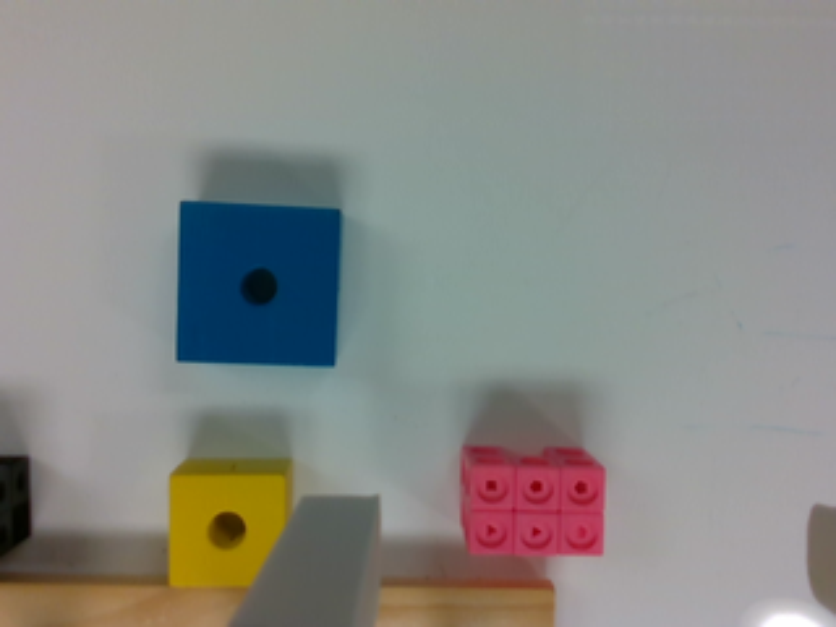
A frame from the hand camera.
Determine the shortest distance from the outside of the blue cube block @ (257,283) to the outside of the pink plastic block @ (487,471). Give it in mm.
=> 73
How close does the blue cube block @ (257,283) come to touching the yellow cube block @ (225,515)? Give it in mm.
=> 47
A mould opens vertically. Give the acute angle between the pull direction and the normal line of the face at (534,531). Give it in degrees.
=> 1
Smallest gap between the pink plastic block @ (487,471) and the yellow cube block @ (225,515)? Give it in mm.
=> 77
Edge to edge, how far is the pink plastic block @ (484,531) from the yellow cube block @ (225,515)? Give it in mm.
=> 79
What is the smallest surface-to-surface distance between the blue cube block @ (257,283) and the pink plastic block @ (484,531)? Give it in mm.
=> 88
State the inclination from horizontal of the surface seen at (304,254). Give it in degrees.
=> 1
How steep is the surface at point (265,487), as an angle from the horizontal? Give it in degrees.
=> 1
